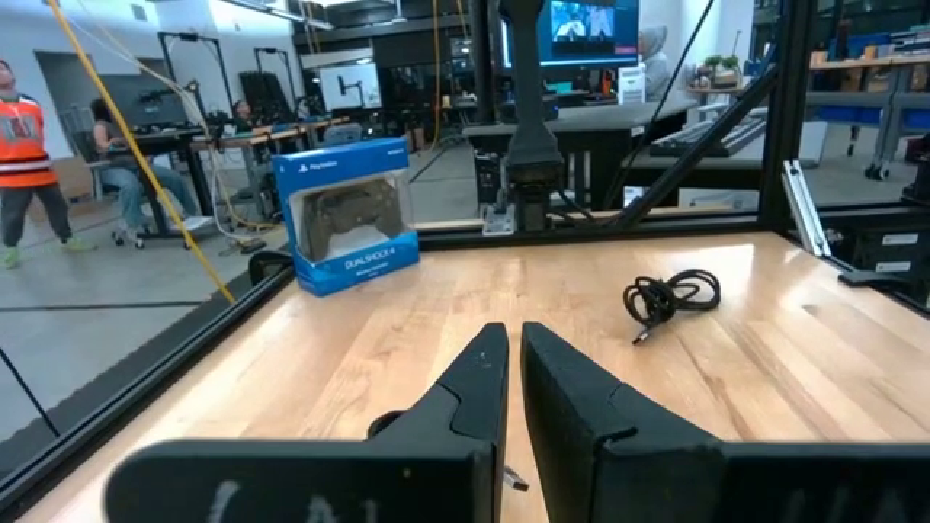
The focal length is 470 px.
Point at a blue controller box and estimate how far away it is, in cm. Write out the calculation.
Location: (343, 191)
Endpoints: (338, 145), (362, 281)
Apparent span = √((362 - 338)² + (281 - 145)²) = 138 px
Actual span ≈ 18.5 cm
Distance from the camera = focal length × actual span / apparent span = 470 × 18.5 / 138 = 63.0 cm
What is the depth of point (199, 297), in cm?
293.7
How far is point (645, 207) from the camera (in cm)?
73.0
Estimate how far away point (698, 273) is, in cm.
52.6
